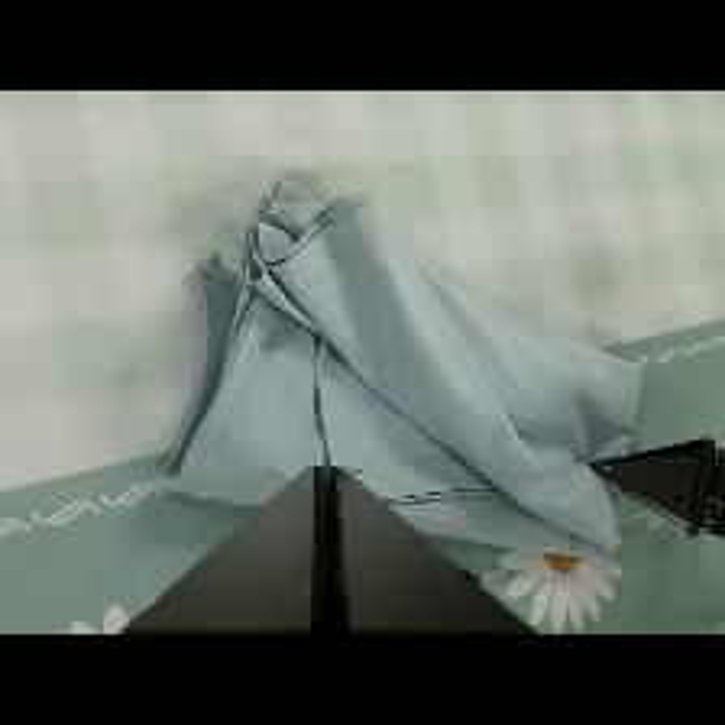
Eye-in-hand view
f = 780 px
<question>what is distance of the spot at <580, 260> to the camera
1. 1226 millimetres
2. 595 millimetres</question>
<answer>2. 595 millimetres</answer>
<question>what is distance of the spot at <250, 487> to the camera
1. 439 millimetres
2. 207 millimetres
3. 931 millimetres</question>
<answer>1. 439 millimetres</answer>
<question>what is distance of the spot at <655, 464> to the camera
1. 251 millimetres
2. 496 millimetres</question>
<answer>2. 496 millimetres</answer>
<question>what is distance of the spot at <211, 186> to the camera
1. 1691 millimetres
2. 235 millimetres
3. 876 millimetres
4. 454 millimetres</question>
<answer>4. 454 millimetres</answer>
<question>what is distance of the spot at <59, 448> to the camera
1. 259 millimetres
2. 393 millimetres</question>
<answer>2. 393 millimetres</answer>
